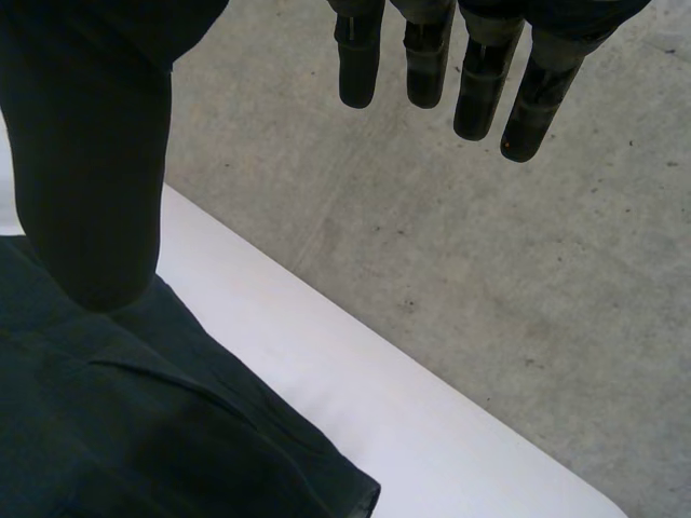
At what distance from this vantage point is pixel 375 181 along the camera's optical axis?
2.311 ft

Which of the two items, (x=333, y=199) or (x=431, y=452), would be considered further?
(x=333, y=199)

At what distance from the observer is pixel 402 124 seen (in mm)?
680

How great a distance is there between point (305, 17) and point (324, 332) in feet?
1.723

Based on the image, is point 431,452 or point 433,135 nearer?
point 431,452

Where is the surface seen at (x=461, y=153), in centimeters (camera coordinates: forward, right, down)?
(65.4, 18.4, -15.7)

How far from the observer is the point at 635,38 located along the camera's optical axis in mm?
565

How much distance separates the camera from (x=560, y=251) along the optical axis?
62.2 cm

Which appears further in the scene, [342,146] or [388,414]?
[342,146]

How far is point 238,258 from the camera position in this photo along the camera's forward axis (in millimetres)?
699

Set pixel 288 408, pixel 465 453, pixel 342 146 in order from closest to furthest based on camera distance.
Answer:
1. pixel 288 408
2. pixel 465 453
3. pixel 342 146

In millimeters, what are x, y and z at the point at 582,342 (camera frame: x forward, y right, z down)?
(625, 356, 129)

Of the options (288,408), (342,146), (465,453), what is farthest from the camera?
(342,146)

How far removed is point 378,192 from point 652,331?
44.7cm

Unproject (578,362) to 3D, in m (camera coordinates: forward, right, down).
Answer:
(0.630, 0.353, 0.159)

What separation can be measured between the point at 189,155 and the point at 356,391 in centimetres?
56.2

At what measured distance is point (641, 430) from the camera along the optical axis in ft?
2.006

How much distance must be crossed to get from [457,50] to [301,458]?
0.596 m

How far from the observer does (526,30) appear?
0.607 m

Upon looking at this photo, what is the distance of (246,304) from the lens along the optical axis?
22.57 inches

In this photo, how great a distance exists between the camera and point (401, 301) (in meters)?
0.710

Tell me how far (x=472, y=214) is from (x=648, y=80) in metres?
0.286

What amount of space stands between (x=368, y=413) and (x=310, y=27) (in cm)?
61.6
